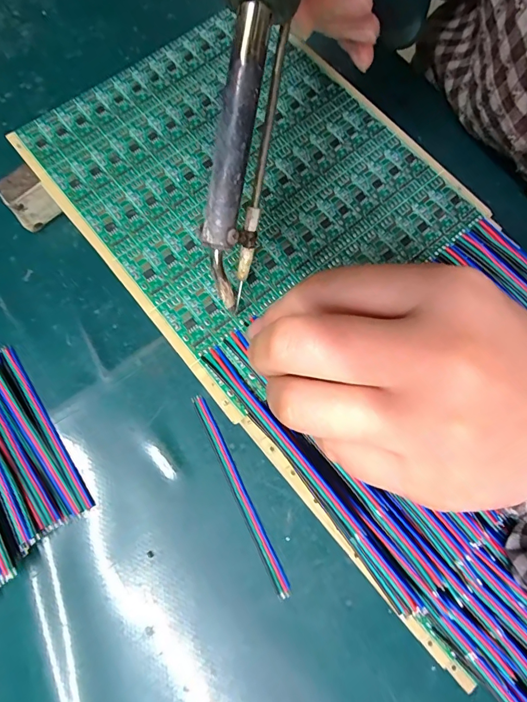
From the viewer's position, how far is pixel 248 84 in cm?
14.2

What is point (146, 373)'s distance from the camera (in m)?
0.216

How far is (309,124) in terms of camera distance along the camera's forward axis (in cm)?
21.8

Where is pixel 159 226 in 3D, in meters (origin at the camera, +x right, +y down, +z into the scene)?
(-0.052, -0.062, 0.201)

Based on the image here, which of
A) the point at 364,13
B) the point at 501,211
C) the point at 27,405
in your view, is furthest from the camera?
the point at 501,211

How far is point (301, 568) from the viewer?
19.1cm

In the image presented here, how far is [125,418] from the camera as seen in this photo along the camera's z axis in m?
0.211

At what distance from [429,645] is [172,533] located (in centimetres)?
11.9

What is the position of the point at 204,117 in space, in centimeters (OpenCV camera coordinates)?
(-3.2, -12.8, 21.9)

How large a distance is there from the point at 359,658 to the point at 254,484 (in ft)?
0.274

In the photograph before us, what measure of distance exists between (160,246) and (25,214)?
8.9 centimetres

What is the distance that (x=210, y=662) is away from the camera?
181 millimetres

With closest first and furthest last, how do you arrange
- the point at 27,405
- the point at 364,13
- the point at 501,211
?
the point at 364,13
the point at 27,405
the point at 501,211

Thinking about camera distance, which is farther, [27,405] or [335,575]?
[27,405]

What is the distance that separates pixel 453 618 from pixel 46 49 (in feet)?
1.325

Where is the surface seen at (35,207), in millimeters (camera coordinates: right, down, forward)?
(-127, -80, 227)

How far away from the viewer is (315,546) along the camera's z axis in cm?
19.3

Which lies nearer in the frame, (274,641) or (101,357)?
(274,641)

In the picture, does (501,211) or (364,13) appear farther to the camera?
(501,211)

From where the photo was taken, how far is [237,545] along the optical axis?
0.194 metres

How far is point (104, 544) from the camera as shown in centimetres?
19.4

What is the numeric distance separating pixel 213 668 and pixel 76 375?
0.484 ft

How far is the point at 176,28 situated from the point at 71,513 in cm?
32.2
